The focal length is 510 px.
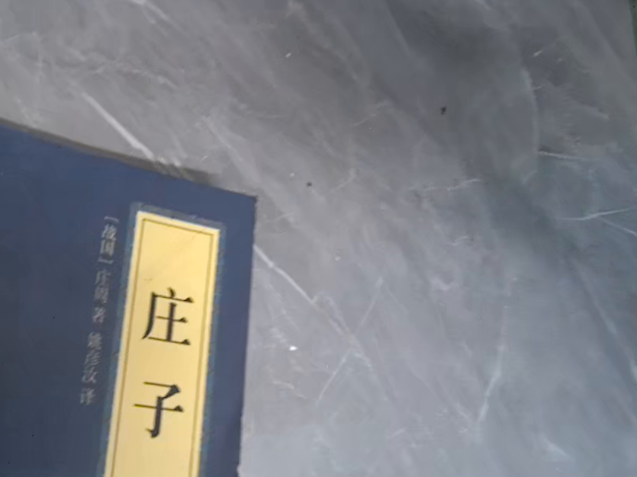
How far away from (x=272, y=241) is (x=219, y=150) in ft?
0.139

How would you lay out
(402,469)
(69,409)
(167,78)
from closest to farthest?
1. (69,409)
2. (167,78)
3. (402,469)

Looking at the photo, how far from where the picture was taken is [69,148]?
0.505ft

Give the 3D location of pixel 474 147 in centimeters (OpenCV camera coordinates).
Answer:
(8.0, -4.6, 33.8)

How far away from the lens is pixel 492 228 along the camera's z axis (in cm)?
33.7

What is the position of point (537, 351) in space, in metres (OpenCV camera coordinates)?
(0.118, 0.063, 0.348)

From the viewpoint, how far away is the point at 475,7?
362mm

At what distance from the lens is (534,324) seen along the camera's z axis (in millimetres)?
350

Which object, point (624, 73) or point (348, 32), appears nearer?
point (348, 32)

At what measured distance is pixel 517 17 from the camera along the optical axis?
396 millimetres

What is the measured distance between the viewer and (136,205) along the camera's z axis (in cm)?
16.6

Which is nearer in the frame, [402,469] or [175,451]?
[175,451]

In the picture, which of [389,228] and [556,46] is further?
[556,46]

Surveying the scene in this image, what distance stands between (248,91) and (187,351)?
0.113 m

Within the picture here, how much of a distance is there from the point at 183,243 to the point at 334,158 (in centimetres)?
10.3

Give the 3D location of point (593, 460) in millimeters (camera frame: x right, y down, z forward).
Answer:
(158, 129, 372)

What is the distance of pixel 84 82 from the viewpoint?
0.174 metres

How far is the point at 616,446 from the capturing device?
1.288ft

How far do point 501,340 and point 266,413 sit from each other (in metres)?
0.166

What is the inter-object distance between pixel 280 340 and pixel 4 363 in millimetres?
114

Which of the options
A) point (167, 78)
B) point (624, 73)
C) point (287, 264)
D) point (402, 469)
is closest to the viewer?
point (167, 78)

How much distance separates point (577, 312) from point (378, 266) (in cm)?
17.8

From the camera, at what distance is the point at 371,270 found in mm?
262
